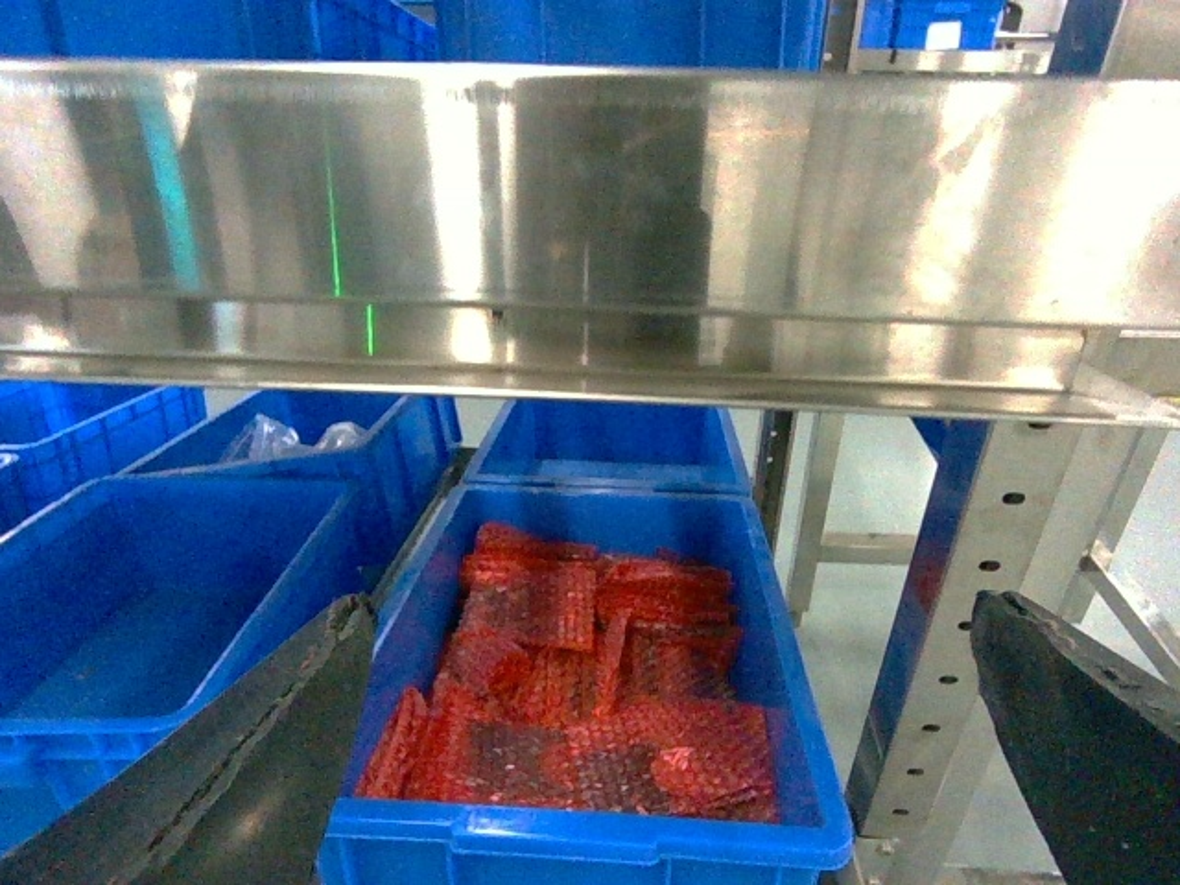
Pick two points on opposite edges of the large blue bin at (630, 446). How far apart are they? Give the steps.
Real size ≈ 33.9 cm
Opposite edges: (485, 440), (739, 451)
Size in pixels = √((739 - 485)² + (451 - 440)²) = 254 px
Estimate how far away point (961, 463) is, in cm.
42.6
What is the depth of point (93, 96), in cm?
22.3
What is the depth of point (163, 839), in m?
0.061
